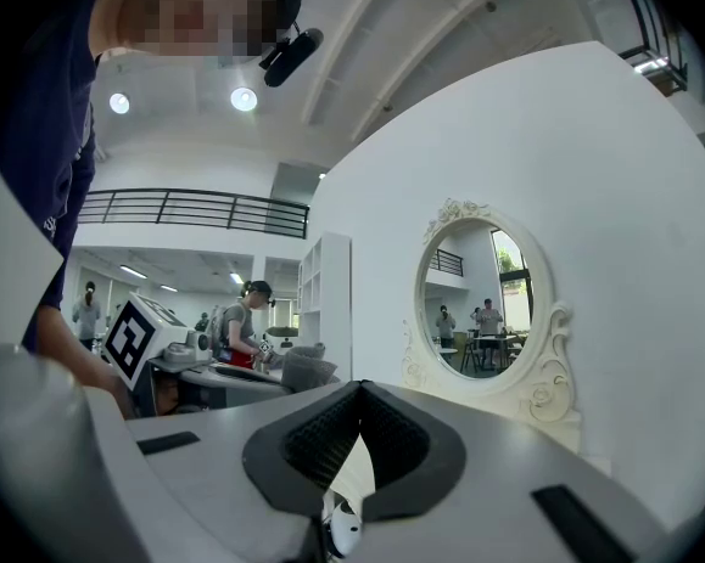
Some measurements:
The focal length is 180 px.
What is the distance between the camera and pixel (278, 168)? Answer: 13.0 feet
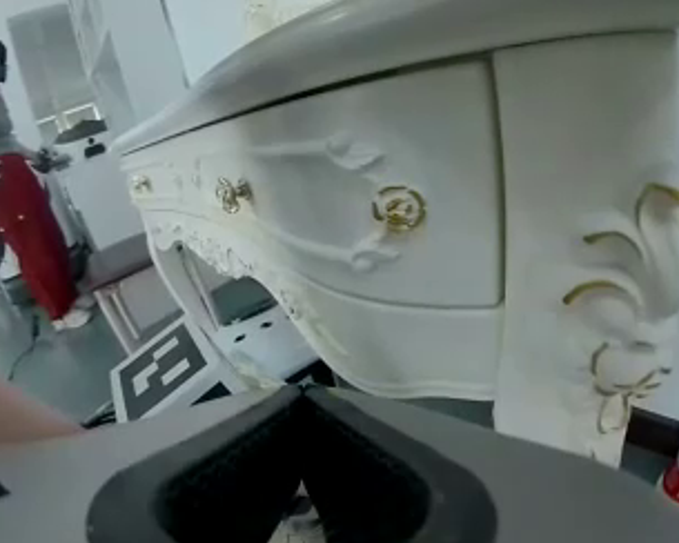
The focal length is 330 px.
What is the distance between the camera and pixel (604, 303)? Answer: 0.4 feet
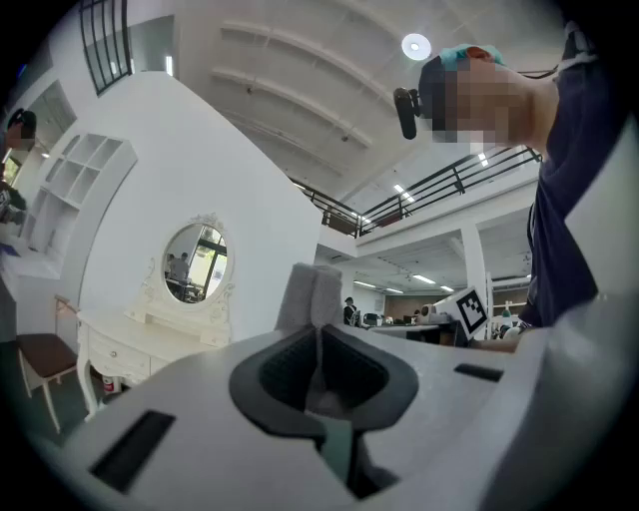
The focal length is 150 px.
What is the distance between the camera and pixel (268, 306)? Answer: 3.6 feet
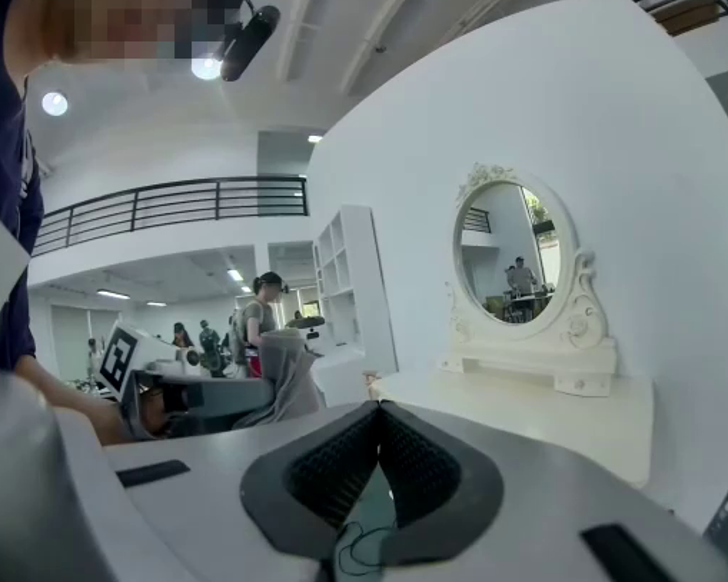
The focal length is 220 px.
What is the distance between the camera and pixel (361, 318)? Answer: 5.1 feet
